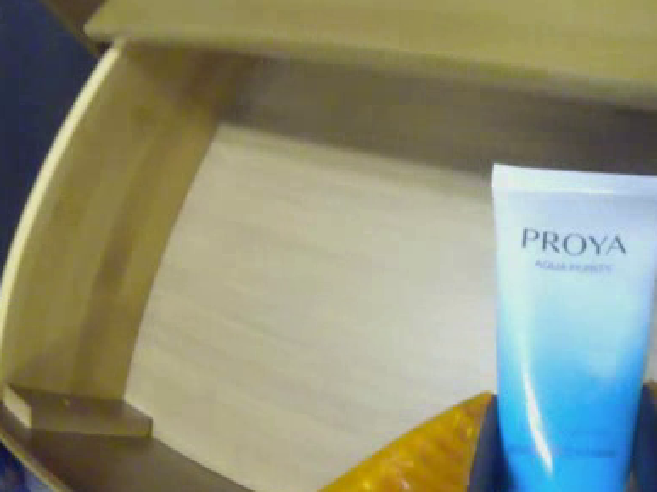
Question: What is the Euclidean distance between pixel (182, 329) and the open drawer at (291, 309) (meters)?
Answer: ~0.079 meters

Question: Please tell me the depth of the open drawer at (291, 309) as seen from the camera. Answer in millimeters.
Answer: 292 millimeters or so.

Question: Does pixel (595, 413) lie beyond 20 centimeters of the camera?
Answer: no

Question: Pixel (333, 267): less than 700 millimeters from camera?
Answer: yes

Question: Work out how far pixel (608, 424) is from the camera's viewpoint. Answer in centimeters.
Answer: 11.5 centimeters or so.

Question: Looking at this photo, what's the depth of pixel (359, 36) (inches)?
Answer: 7.0 inches.

